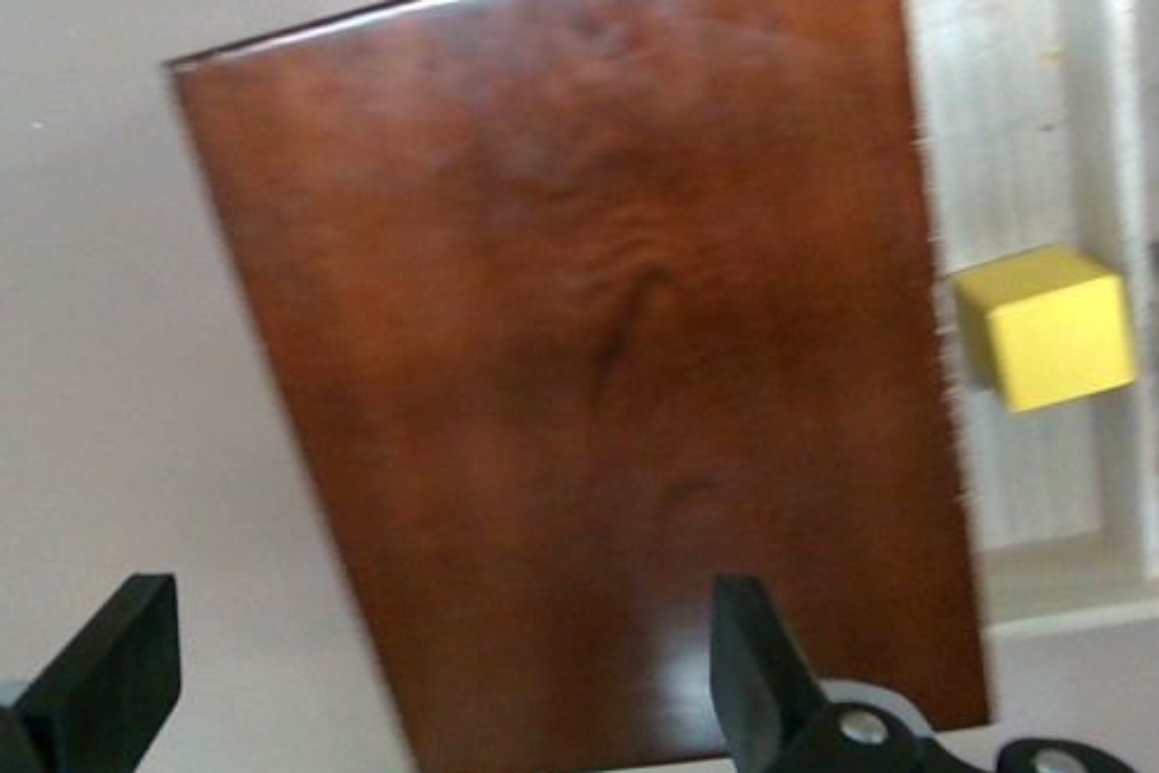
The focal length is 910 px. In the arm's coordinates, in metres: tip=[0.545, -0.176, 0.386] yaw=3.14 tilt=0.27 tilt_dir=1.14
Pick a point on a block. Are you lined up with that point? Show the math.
Block: at (1043, 329)
Where the gripper would land: (530, 262)
Gap right in the image ~ 0.205 m
Gap up in the image ~ -0.042 m
Image right, in the arm's axes = (cos(yaw), sin(yaw)) = (cos(3.14), sin(3.14)) = (-1.000, 0.002)
Image up, in the arm's axes = (-sin(yaw), cos(yaw)) = (-0.002, -1.000)
Move = gap right * image right + gap up * image up = 0.205 * (-1.000, 0.002) + (-0.042) * (-0.002, -1.000) = (-0.205, 0.042) m
New position = tip + move = (0.545, -0.176) + (-0.205, 0.042) = (0.340, -0.134) m
Length of the move = sqrt((-0.205)**2 + 0.042**2) = 0.209 m
Lined up (within 0.02 m)? 0.209 >= 0.02, so no
